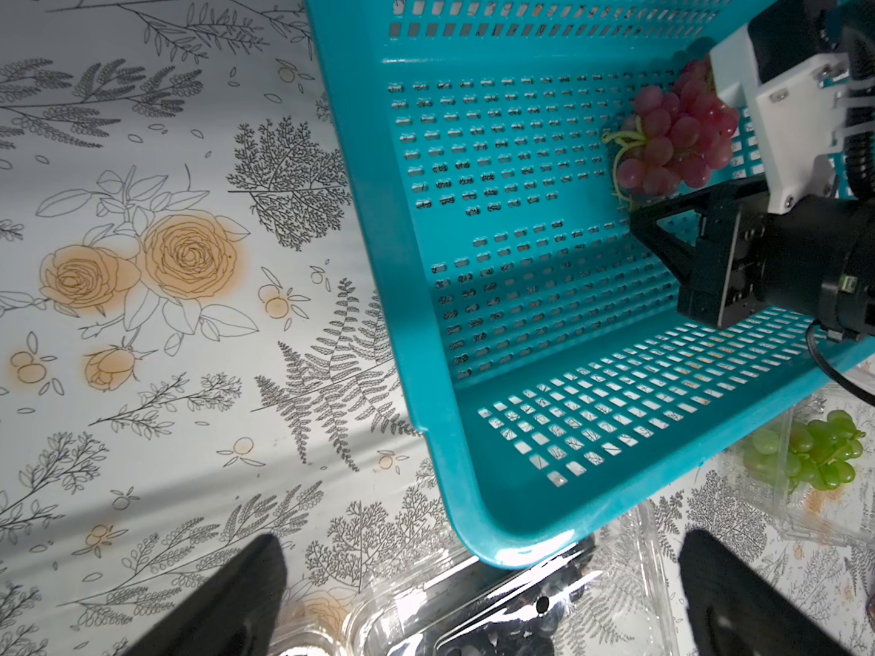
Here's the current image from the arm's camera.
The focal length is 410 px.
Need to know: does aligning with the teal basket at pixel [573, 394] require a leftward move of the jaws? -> no
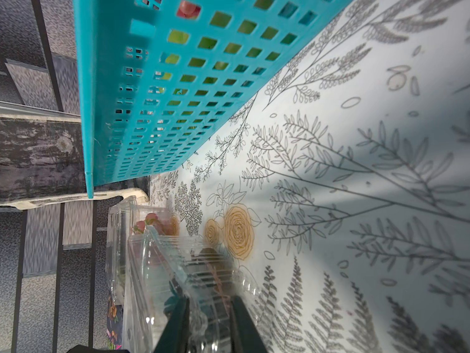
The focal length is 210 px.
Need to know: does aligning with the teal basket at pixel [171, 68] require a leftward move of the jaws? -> yes
